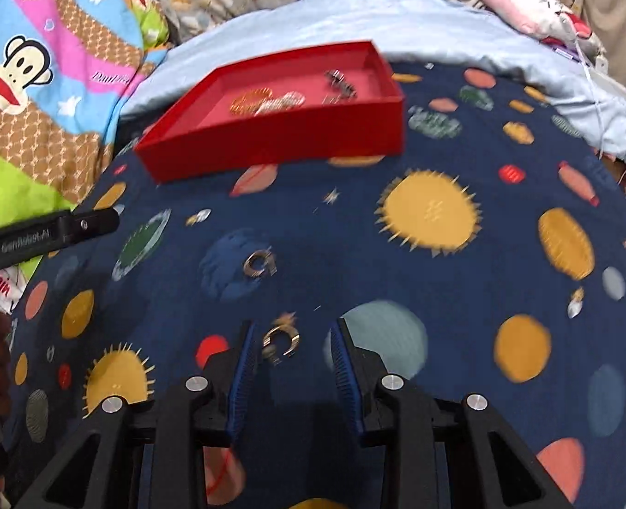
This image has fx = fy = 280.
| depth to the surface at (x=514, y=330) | 121 millimeters |
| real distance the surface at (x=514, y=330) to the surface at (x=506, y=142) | 187 millimeters |
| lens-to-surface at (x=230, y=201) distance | 220 millimeters |
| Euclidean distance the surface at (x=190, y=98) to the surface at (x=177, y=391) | 360 millimeters |
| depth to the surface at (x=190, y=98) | 306 millimeters |
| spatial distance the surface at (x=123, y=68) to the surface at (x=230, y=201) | 641 millimeters |
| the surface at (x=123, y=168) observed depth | 321 millimeters |
